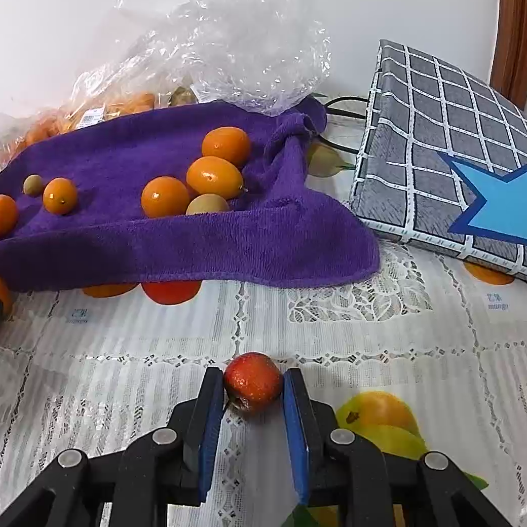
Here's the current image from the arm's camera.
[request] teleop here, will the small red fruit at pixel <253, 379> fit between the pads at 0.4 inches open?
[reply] no
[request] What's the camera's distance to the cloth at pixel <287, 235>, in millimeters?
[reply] 145 millimeters
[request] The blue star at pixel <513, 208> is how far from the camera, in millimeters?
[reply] 163 millimeters
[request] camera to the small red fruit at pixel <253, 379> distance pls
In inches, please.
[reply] 4.4 inches
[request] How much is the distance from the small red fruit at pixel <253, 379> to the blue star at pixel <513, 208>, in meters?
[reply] 0.221 meters
